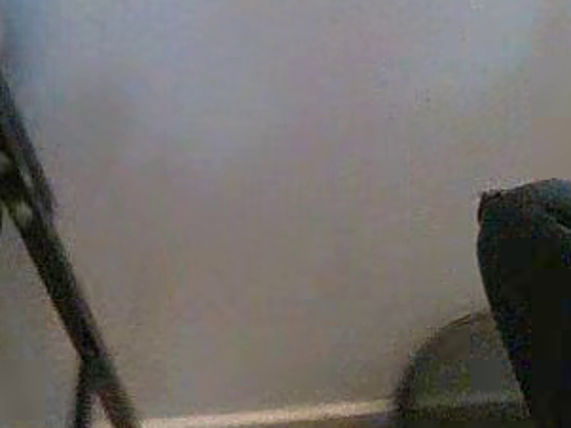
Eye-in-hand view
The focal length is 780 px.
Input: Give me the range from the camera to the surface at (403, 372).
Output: 0.83 m
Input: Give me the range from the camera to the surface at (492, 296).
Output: 0.10 m
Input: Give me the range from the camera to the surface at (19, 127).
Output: 0.51 m
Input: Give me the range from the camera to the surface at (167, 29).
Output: 0.49 m
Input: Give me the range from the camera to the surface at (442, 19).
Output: 0.51 m
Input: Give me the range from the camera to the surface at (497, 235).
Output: 0.10 m
